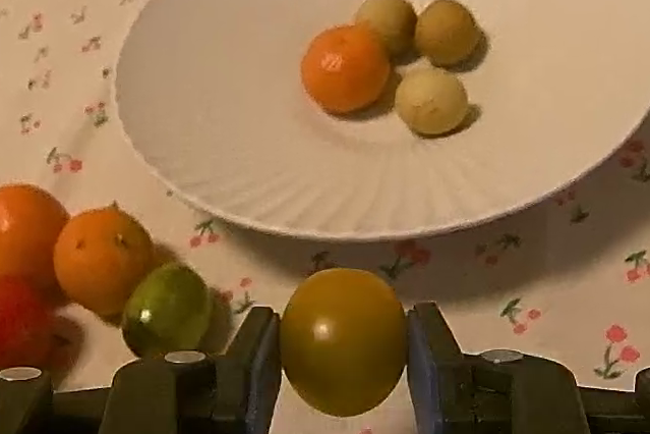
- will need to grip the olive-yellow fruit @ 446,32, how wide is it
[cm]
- I'd estimate 2.7 centimetres.
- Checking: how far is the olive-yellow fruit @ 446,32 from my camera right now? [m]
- It's roughly 0.303 metres from the lens.
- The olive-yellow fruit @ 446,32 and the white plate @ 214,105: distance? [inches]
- About 3.8 inches, straight-line.
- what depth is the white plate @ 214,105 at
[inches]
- Maybe 11.6 inches.
